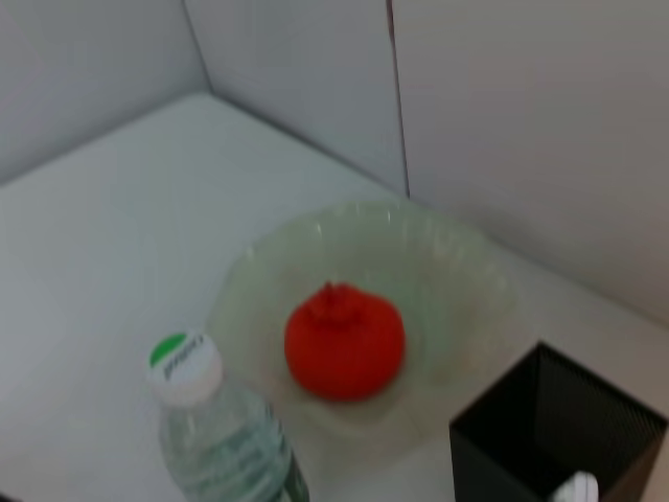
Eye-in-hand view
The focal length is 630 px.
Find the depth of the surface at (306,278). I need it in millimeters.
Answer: It's about 515 mm away.
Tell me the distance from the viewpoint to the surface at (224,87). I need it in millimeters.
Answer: 834 mm, roughly.
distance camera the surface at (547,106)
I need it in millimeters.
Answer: Estimated at 422 mm.
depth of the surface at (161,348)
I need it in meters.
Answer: The camera is 0.275 m from the surface at (161,348).
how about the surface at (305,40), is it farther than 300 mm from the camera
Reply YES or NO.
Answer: YES.
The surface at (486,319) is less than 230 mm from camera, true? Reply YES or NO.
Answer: NO.
